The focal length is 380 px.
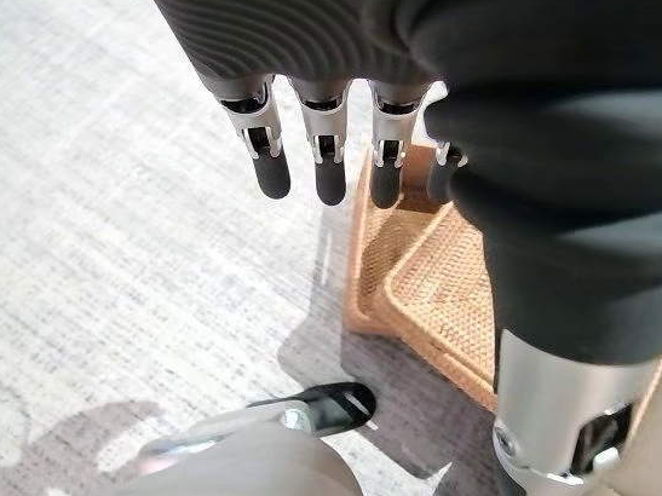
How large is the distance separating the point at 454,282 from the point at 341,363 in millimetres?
212

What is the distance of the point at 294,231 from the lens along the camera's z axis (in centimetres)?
63.4

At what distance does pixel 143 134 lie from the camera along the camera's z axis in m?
0.685

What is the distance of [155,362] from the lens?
0.554 meters

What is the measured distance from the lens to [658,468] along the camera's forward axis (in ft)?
1.034

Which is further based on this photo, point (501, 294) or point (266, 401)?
point (266, 401)

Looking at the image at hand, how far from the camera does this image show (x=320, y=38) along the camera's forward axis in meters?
0.076

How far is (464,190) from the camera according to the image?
62mm

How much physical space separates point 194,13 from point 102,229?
2.104 feet

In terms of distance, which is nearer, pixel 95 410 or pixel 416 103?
pixel 416 103

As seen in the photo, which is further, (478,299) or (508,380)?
(478,299)

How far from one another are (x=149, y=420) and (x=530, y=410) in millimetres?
587

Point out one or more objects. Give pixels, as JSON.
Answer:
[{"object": "basket", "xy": [441, 280]}]

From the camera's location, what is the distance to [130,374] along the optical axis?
1.796ft

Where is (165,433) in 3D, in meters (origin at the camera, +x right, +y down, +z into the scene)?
(-0.232, 0.262, 0.521)

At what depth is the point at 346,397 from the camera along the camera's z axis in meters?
0.525

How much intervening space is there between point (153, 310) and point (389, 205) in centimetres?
51.2

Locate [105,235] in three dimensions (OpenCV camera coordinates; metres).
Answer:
(-0.355, -0.018, 0.620)
